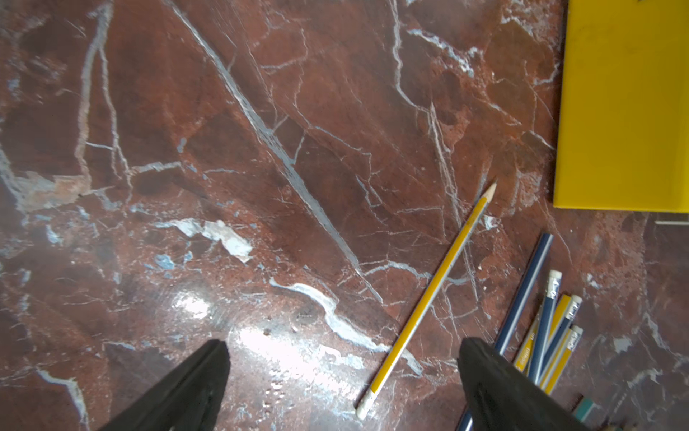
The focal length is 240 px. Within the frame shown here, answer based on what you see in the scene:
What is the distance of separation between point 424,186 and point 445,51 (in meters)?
0.089

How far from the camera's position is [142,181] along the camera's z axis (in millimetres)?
137

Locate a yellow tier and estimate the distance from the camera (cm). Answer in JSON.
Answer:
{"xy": [626, 105], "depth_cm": 14.1}

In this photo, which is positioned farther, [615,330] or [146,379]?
[615,330]

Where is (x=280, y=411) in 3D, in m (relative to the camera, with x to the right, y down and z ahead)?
(-0.041, 0.121, 0.158)

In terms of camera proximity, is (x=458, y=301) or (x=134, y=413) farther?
(x=458, y=301)

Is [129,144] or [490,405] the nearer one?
[490,405]

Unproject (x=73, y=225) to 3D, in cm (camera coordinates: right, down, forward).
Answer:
(-14.8, 0.5, 13.2)

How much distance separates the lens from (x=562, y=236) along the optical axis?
195mm

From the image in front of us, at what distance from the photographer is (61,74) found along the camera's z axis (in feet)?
0.419

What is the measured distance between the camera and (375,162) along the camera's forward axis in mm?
163

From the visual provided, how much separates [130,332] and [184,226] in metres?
0.065

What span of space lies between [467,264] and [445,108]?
0.350ft

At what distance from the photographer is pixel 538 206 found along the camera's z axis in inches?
7.44

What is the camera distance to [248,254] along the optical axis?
150 millimetres

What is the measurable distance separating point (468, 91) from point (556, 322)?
7.13 inches

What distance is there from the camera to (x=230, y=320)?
0.150m

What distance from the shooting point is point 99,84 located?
0.131 m
